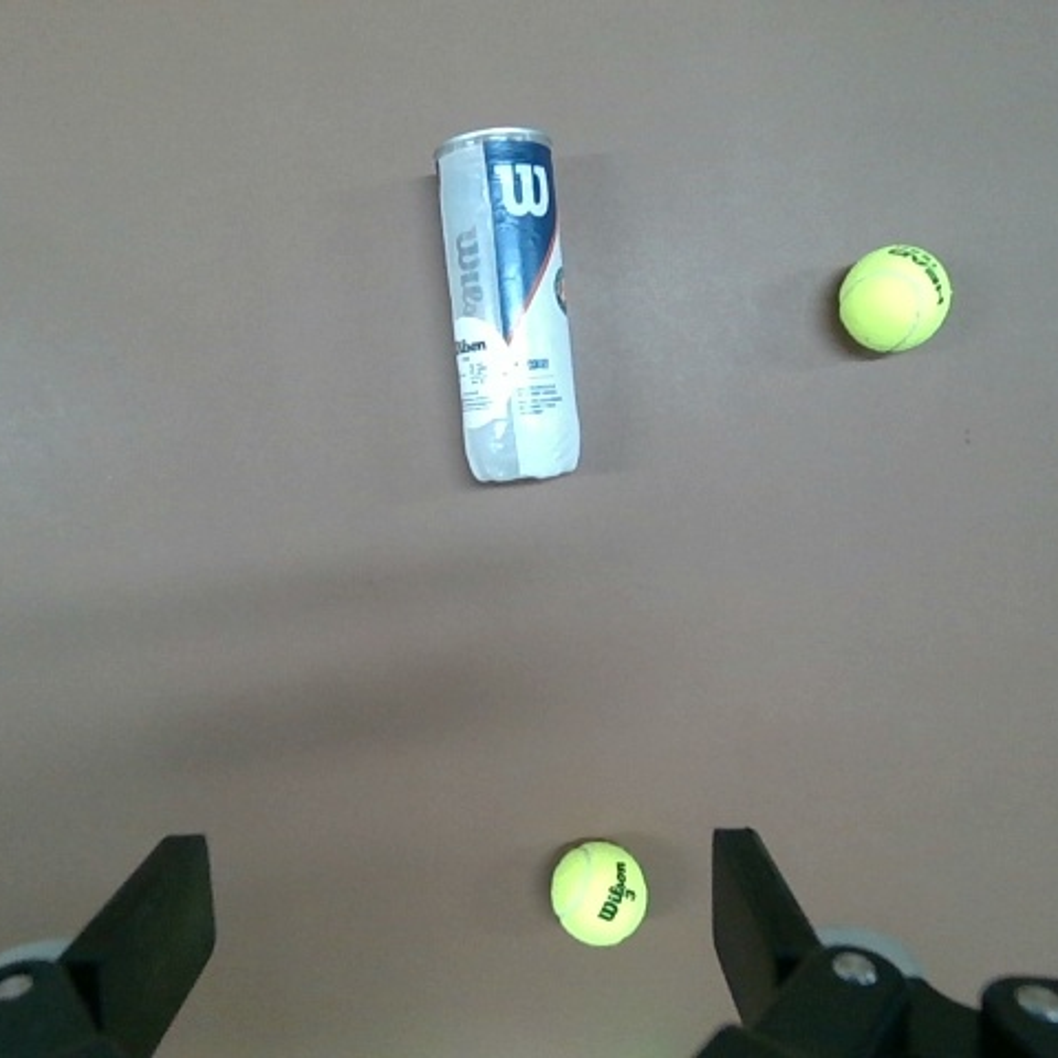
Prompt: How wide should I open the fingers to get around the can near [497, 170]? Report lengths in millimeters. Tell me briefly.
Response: The real-world width of the can near [497, 170] is close to 69mm.

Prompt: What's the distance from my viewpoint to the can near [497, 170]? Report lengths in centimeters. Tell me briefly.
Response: From the viewpoint of this photo, the can near [497, 170] is 50.0cm away.

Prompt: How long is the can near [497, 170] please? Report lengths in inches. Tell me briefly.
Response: Measured end to end, the can near [497, 170] is approximately 8.1in.

